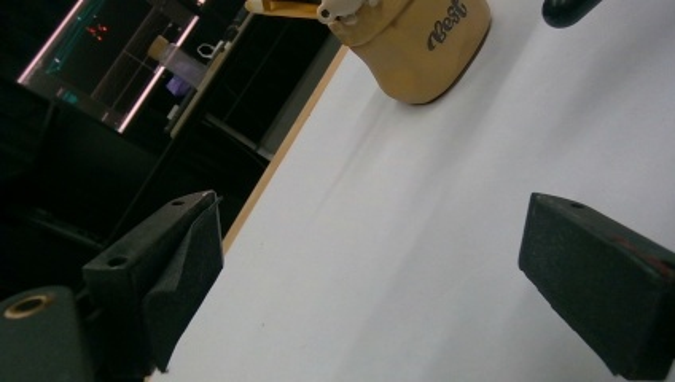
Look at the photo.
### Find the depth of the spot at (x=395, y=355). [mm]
158 mm

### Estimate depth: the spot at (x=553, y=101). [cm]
16.1 cm

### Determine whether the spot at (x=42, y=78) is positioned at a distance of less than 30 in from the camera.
No

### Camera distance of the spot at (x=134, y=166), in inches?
56.8 in

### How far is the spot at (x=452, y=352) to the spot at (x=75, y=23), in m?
1.635 m

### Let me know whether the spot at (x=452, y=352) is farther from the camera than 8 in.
No

